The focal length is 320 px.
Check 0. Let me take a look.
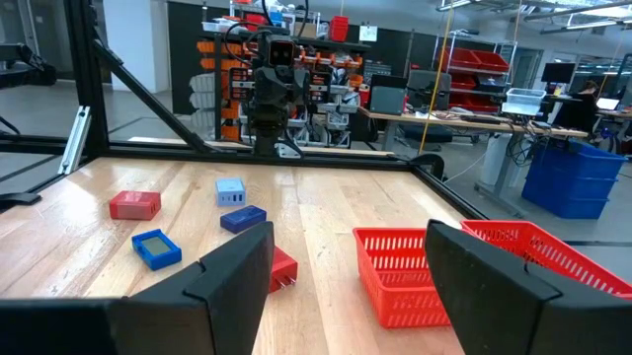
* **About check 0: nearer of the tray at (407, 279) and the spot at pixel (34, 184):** the tray at (407, 279)
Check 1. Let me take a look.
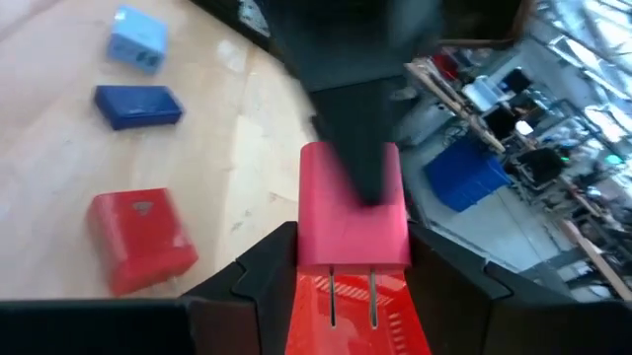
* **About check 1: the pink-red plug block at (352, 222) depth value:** 9.0 centimetres
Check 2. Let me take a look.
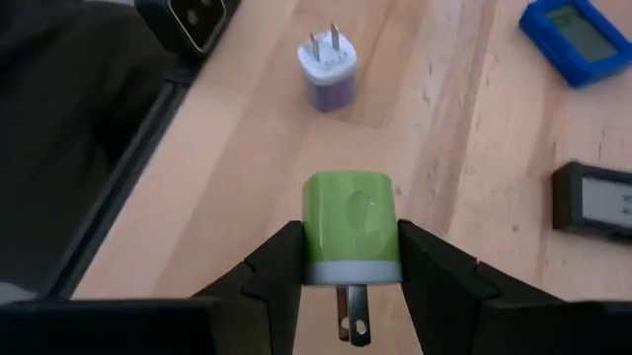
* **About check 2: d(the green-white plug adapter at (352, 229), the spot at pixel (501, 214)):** 11.6 centimetres
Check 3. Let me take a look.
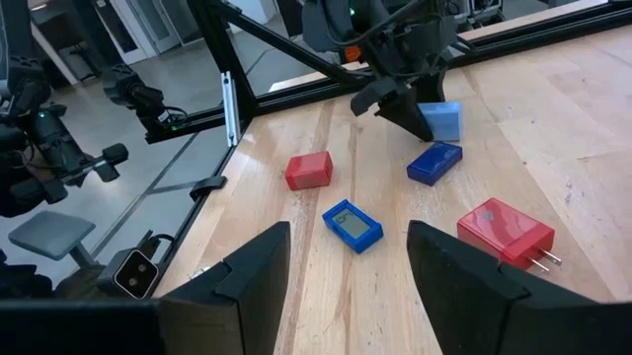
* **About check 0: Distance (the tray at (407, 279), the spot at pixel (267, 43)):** 45.6 centimetres
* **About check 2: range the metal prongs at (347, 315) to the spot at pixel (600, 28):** 22.9 centimetres
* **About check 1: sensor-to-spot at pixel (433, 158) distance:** 340.8 centimetres
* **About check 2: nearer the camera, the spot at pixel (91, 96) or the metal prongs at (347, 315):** the metal prongs at (347, 315)
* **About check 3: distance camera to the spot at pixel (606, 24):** 51.6 centimetres
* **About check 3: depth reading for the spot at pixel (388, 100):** 37.7 centimetres
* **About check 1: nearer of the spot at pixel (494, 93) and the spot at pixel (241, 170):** the spot at pixel (241, 170)
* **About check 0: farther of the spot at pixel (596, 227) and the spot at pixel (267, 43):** the spot at pixel (596, 227)
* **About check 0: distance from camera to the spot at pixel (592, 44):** 432.0 centimetres
